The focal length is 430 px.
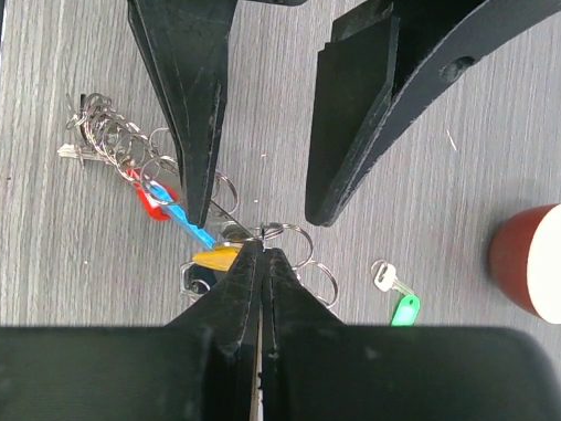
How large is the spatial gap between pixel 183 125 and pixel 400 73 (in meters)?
0.06

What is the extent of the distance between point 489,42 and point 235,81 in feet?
0.75

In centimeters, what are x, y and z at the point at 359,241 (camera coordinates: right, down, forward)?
(6.8, 2.6, 37.4)

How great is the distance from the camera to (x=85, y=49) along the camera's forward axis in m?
0.26

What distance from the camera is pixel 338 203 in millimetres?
154

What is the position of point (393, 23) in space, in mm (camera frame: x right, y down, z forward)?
(30, -49, 114)

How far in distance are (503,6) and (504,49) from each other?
41.8 centimetres

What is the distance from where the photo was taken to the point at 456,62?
0.361ft

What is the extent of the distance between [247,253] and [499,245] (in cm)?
37.3

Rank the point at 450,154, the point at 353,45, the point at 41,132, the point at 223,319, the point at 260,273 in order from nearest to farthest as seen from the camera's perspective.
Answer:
1. the point at 223,319
2. the point at 260,273
3. the point at 353,45
4. the point at 41,132
5. the point at 450,154

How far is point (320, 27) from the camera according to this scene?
337 mm

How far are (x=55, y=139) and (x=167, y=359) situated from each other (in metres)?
0.26

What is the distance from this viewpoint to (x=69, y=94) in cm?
25.7

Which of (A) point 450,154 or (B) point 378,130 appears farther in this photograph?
(A) point 450,154

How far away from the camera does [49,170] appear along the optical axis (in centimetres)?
25.6

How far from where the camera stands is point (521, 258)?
15.56 inches

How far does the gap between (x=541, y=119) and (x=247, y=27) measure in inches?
14.21

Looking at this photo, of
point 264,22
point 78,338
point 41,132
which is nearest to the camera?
point 78,338

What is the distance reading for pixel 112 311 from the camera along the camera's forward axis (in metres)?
0.28

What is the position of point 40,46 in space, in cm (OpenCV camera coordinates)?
(-14.2, -9.6, 24.8)

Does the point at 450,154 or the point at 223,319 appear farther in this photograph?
the point at 450,154

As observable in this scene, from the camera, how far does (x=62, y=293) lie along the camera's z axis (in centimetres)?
26.5

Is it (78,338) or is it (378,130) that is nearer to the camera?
(78,338)
